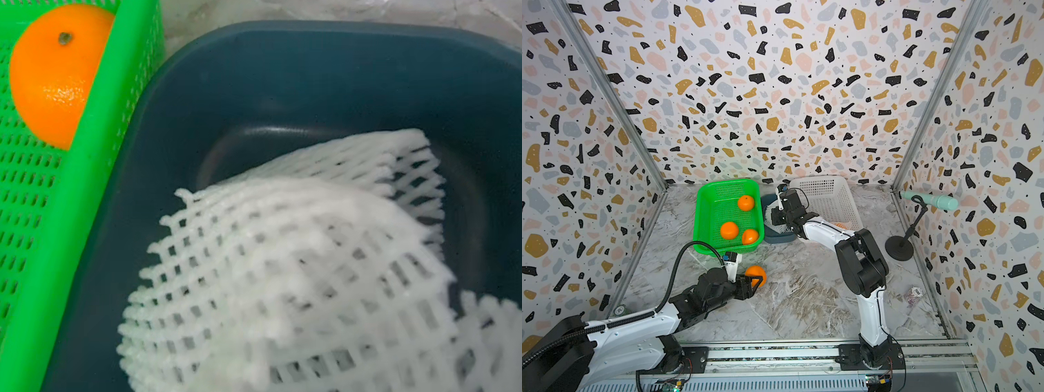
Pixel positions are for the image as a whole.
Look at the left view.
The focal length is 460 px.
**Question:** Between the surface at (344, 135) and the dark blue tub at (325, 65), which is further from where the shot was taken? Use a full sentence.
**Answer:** Of the dark blue tub at (325, 65) and the surface at (344, 135), the one sitting further away is the surface at (344, 135).

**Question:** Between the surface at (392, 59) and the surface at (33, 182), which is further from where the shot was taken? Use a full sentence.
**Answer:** Of the surface at (33, 182) and the surface at (392, 59), the one sitting further away is the surface at (33, 182).

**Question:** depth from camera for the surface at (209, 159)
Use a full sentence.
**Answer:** In this image, the depth of the surface at (209, 159) is roughly 9in.

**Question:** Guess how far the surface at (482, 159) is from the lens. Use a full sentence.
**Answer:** From the lens, the surface at (482, 159) is about 9in away.

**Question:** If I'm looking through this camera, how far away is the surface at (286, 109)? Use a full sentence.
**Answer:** As far as I can tell, the surface at (286, 109) is 9in from the camera.

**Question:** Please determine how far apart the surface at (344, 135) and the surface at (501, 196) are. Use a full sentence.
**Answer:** The Euclidean distance from the surface at (344, 135) to the surface at (501, 196) measures 3in.

